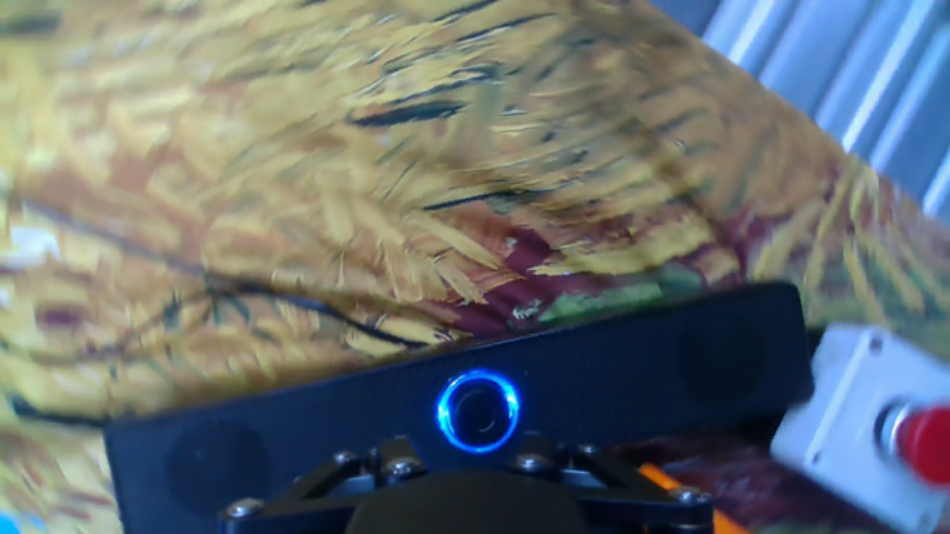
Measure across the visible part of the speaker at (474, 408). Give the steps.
Actual size ≈ 31.9 cm
Edge pixels: (115, 482), (806, 340)
Size in the image = √((806 − 115)² + (482 − 340)²) = 705 px
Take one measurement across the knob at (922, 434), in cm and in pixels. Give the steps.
Actual size ≈ 3.0 cm
Edge pixels: (922, 408), (922, 479)
Size in the image = 479 − 408 = 71 px
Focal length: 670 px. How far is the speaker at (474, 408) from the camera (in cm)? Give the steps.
Depth = focal length × actual size / size in the image = 670 × 31.9 / 705 = 30.3 cm
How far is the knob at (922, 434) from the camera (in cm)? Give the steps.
Depth = focal length × actual size / size in the image = 670 × 3.0 / 71 = 28.3 cm
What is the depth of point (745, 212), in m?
0.38
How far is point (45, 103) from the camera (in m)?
0.34
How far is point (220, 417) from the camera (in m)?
0.29
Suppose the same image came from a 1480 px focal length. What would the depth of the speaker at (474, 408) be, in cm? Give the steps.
Depth = focal length × actual size / size in the image = 1480 × 31.9 / 705 = 67.0 cm
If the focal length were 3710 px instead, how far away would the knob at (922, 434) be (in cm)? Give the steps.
Depth = focal length × actual size / size in the image = 3710 × 3.0 / 71 = 156.8 cm
